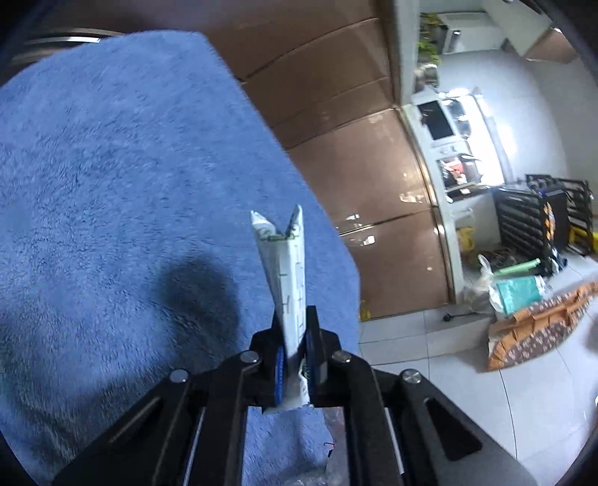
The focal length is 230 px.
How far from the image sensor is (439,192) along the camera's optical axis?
2.559 feet

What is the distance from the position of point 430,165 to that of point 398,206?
22.6cm

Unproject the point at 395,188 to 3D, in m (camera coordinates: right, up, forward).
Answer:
(0.409, 0.261, 0.863)

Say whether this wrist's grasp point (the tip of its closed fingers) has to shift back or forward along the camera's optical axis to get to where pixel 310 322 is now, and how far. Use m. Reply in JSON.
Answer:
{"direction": "back", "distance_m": 0.025}

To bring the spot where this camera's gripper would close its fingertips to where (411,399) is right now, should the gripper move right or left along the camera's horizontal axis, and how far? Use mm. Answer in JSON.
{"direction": "right", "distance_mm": 36}

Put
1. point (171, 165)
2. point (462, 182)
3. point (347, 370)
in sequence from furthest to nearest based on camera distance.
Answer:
point (462, 182) > point (171, 165) > point (347, 370)

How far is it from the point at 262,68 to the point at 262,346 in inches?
19.07

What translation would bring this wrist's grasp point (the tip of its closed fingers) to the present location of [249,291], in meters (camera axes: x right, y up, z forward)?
(-0.043, -0.003, 0.079)

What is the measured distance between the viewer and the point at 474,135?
1086mm

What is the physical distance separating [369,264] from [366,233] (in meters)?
0.142

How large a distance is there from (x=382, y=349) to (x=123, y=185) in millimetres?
1045

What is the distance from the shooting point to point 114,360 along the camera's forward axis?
3.54 inches

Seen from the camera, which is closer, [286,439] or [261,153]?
[286,439]

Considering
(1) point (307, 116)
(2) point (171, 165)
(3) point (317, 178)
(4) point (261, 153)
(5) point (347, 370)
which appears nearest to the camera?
(5) point (347, 370)

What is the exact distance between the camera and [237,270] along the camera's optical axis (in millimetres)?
202

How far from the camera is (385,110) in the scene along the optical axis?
2.525 feet

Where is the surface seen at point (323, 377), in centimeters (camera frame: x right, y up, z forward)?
(1.0, -4.6, 7.4)

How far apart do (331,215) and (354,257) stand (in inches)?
8.55

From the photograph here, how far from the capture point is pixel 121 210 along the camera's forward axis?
4.62 inches

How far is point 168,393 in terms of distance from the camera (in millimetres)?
57

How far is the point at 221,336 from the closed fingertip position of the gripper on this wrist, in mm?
77

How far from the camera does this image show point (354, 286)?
18.47 inches

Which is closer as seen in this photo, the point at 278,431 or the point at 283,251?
the point at 283,251

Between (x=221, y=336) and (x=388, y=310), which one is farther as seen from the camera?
(x=388, y=310)

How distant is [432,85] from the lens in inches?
39.61

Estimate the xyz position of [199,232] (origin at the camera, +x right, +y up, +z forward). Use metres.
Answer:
(-0.078, 0.015, 0.174)

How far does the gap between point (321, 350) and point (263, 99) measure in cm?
58.5
